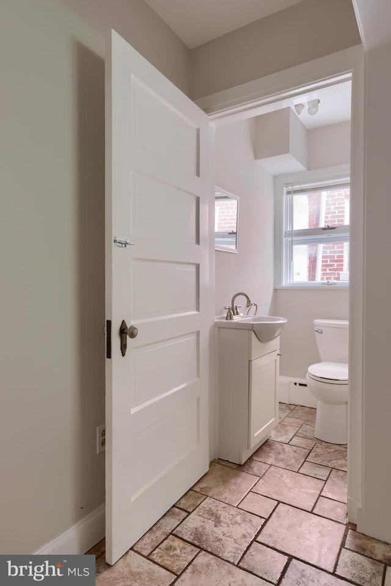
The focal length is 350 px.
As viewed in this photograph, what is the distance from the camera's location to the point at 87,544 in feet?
4.71

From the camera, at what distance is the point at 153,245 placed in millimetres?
1557

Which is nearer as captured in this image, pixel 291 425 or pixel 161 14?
pixel 161 14

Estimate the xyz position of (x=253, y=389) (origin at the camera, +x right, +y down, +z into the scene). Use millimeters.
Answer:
(362, 597, 2143)

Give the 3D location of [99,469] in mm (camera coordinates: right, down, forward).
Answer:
(-422, 772, 1513)

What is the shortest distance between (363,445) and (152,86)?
74.3 inches

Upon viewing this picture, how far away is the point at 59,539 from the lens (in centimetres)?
133

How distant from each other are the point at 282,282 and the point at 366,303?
1920 mm

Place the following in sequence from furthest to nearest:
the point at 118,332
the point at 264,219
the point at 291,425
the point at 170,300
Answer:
1. the point at 264,219
2. the point at 291,425
3. the point at 170,300
4. the point at 118,332

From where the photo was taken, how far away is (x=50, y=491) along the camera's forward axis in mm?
1299

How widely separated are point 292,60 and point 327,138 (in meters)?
1.61

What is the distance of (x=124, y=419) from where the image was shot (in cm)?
140

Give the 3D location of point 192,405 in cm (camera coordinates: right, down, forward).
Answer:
(-2, 62, 189)

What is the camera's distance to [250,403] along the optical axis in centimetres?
211

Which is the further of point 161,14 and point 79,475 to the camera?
point 161,14

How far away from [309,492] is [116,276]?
5.08ft

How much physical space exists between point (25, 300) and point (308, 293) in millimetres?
2675

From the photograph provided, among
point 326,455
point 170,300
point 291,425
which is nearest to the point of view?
point 170,300

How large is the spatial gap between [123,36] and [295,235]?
2.35 meters

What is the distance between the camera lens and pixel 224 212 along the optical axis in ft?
8.43

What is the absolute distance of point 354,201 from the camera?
1.61 meters

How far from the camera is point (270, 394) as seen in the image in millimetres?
2381

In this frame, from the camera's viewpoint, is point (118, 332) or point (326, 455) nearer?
point (118, 332)
